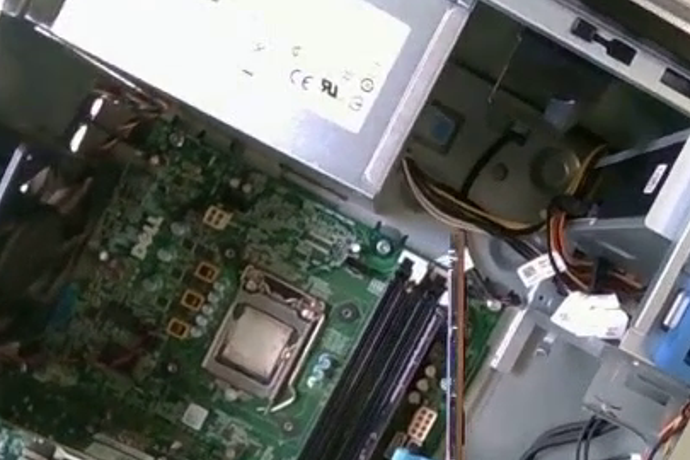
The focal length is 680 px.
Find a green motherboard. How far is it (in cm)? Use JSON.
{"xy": [213, 312], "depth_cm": 38.7}
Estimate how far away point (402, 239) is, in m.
0.40
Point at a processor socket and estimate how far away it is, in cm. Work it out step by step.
Location: (270, 326)
Edges: (237, 389), (289, 285)
Size in pixels = √((289 − 237)² + (389 − 285)²) = 116 px
Physical size ≈ 6.7 cm
Depth = focal length × physical size / size in pixels = 680 × 6.7 / 116 = 39.3 cm
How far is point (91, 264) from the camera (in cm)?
38.4
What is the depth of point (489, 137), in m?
0.40
